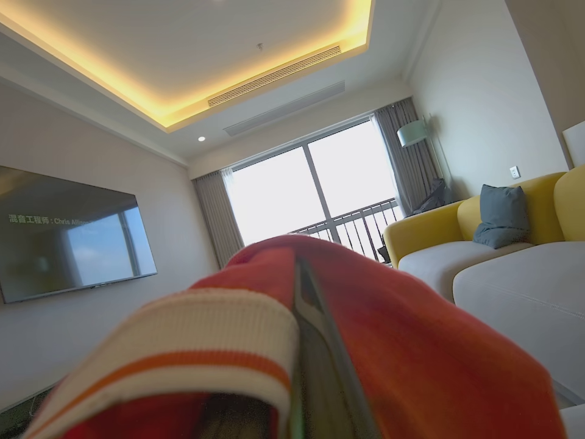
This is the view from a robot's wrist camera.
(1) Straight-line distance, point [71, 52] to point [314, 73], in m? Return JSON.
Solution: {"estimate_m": 1.99}
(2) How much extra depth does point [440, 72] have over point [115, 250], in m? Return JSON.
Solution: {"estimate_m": 0.50}
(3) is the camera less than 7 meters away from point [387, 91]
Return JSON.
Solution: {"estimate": true}
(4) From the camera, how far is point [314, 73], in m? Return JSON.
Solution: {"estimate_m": 2.88}
